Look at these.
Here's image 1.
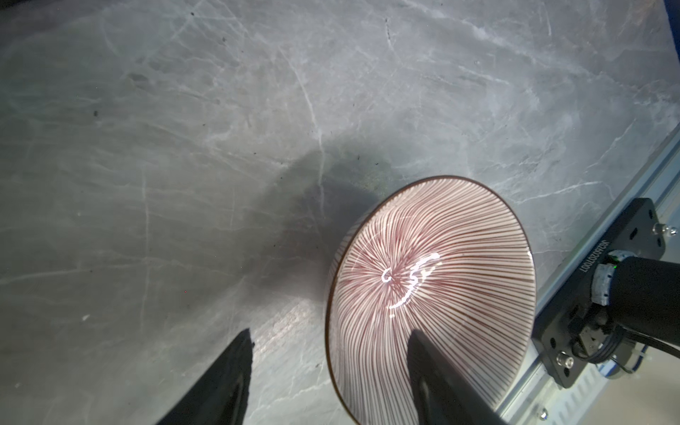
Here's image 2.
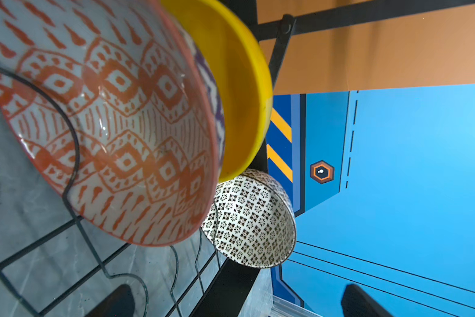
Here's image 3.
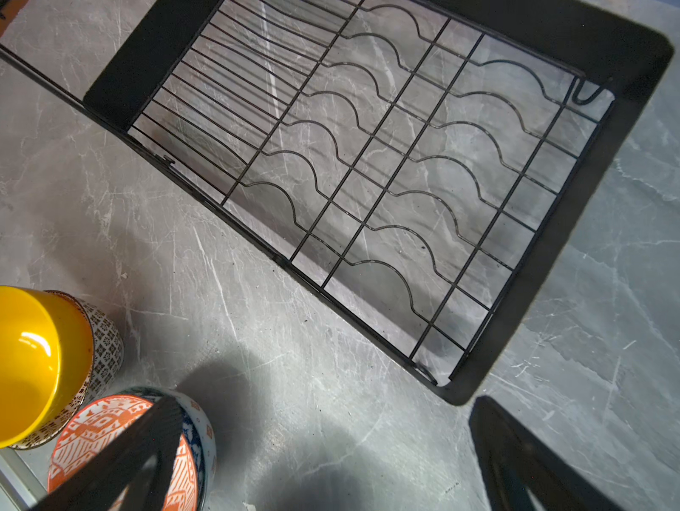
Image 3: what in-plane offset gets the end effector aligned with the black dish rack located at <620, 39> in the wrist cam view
It needs 22.4 cm to the right and 12.1 cm up.
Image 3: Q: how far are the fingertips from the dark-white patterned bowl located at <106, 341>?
25.4 cm from the fingertips.
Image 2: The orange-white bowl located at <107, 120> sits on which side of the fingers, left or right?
Left for the orange-white bowl located at <107, 120>.
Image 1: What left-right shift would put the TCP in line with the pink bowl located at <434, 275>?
Roughly 6.8 cm to the right for the pink bowl located at <434, 275>.
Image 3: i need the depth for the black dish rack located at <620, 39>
It's roughly 21.6 cm from the lens.
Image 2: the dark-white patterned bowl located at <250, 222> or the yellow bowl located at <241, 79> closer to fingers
The yellow bowl — that one's closer.
